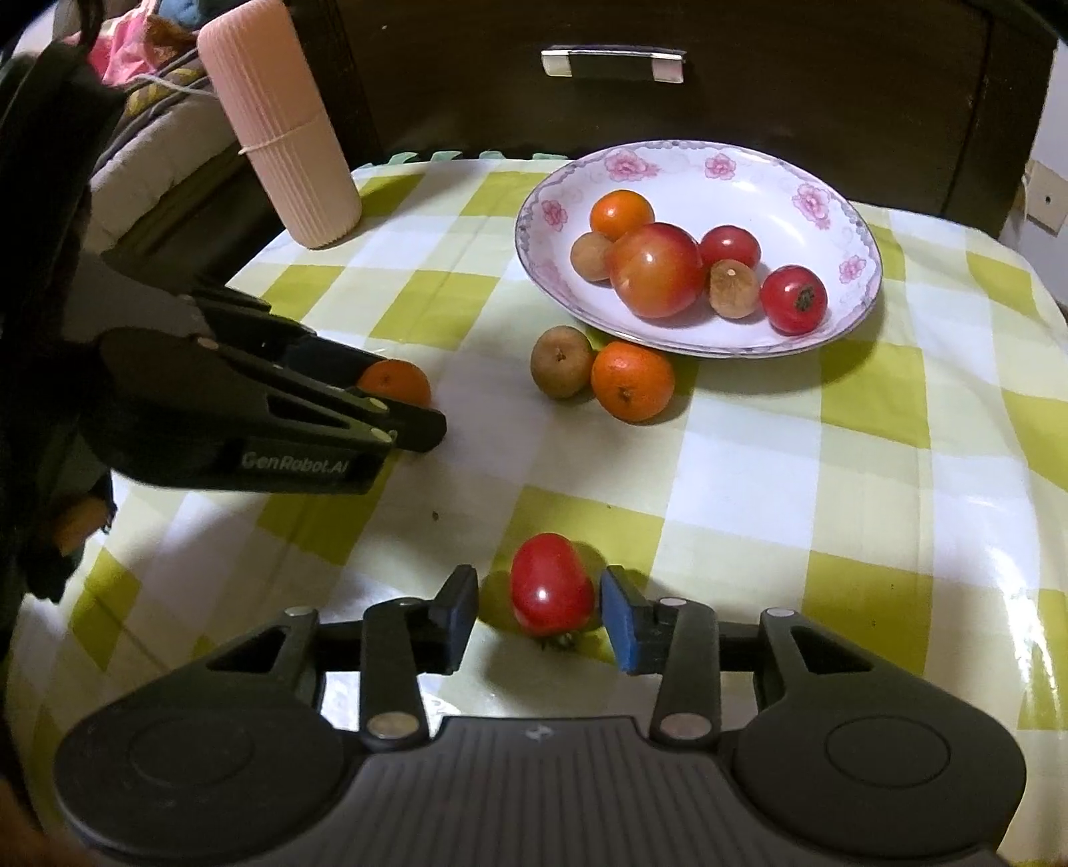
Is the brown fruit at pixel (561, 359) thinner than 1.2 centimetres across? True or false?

False

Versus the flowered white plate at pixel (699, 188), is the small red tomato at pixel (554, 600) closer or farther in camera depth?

closer

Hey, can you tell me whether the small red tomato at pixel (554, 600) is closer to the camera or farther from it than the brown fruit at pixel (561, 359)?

closer

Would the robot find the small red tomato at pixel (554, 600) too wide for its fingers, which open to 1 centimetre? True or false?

True

